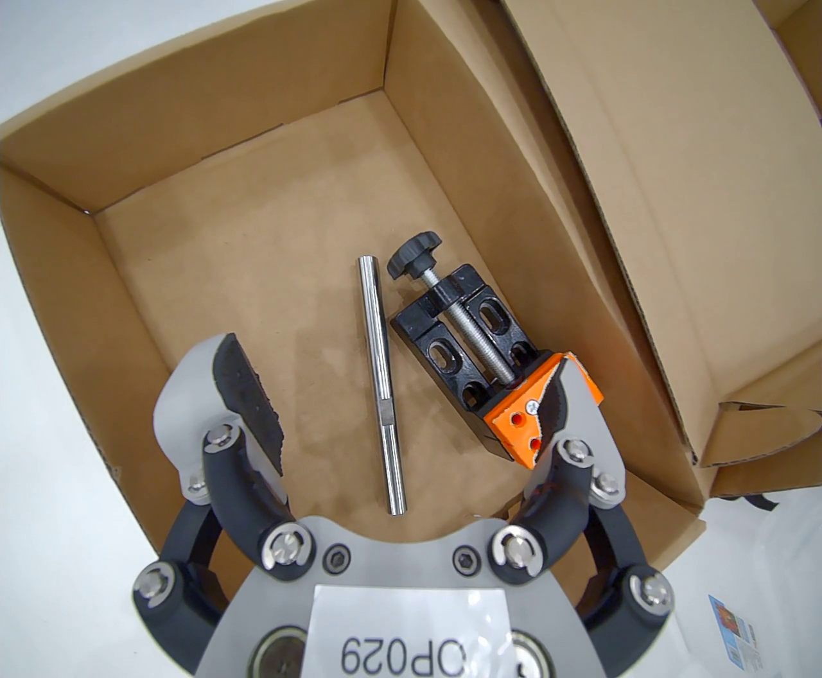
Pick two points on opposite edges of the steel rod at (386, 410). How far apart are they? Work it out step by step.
Physical size ≈ 15.2 cm
Edges: (367, 256), (399, 515)
Size in the image = √((399 - 367)² + (515 - 256)²) = 261 px
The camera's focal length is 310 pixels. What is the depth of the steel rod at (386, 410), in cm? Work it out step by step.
Depth = focal length × physical size / size in the image = 310 × 15.2 / 261 = 18.1 cm
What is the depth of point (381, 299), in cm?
18.4
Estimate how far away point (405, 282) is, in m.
0.196
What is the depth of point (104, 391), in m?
0.122
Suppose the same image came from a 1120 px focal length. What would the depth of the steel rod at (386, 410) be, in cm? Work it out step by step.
Depth = focal length × physical size / size in the image = 1120 × 15.2 / 261 = 65.2 cm
